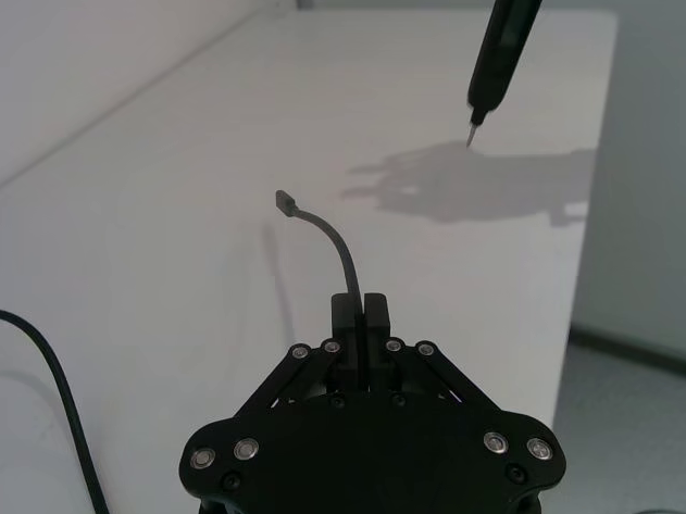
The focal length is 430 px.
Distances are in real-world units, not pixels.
the point at (27, 287) to the point at (553, 305) straight line = 14.9 in
deeper object, the point at (27, 287) vs the point at (553, 305) = the point at (27, 287)
lens-to-point at (532, 430) distance = 4.1 in
distance from camera to the point at (156, 400) = 9.8 in
